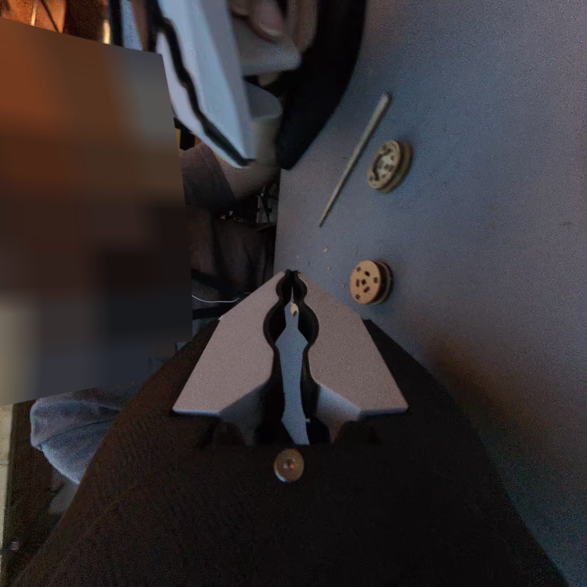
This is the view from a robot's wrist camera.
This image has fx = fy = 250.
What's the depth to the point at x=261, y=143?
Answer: 0.335 metres.
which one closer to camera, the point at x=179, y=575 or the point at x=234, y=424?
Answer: The point at x=179, y=575.
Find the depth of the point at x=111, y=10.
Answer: 0.551 metres.
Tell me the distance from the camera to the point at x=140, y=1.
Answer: 0.131 metres.
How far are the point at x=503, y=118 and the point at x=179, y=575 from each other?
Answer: 0.162 metres.
